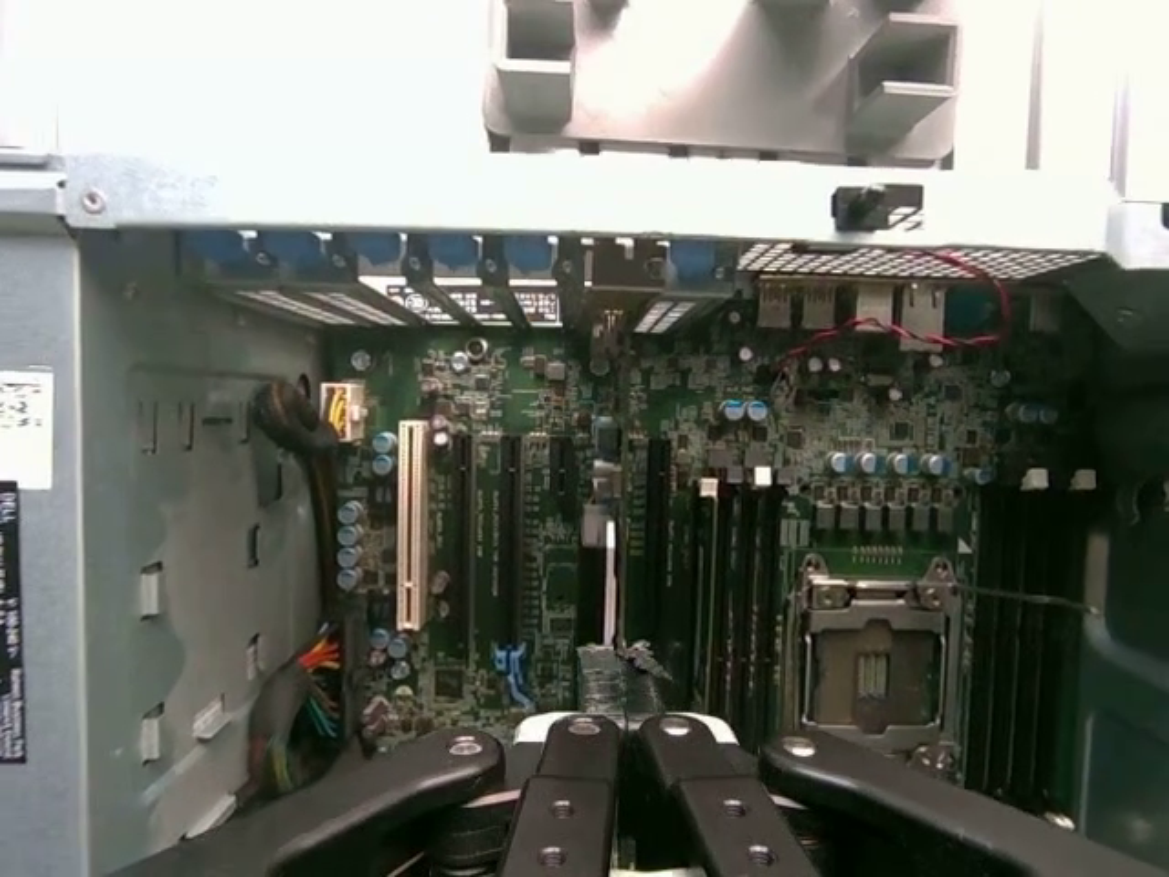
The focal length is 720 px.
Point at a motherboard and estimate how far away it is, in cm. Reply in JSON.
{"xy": [737, 494], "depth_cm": 29.8}
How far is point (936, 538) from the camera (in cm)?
30.7
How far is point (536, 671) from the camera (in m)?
0.308
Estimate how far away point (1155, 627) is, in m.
0.276
